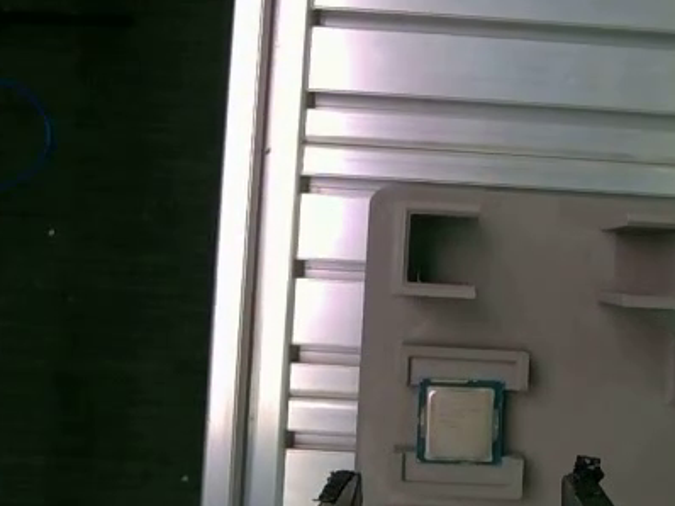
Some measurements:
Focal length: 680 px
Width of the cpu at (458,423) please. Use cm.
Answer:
4 cm.
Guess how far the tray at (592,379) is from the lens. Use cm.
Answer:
31 cm.
